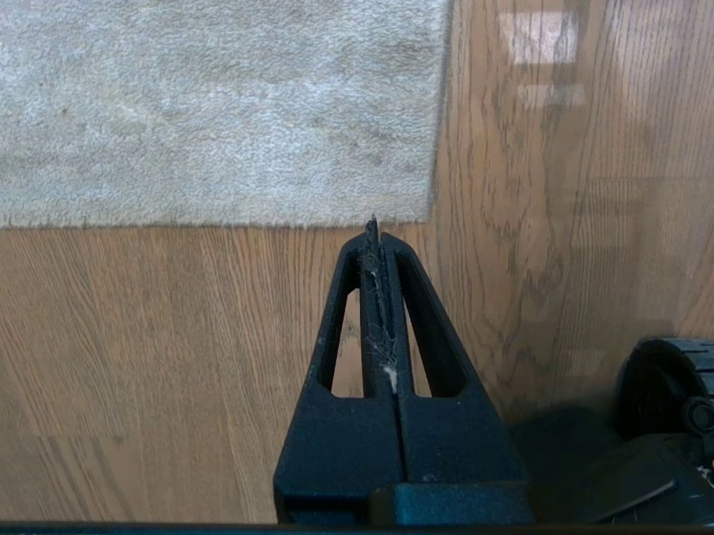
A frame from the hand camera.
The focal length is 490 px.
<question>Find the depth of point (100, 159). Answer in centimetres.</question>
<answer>45</answer>
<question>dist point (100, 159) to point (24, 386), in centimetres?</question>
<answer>33</answer>
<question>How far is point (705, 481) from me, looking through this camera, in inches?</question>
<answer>13</answer>
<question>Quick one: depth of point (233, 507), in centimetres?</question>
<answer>65</answer>
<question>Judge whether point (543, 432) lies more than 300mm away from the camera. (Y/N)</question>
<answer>Y</answer>
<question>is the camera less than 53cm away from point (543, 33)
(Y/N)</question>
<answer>Y</answer>
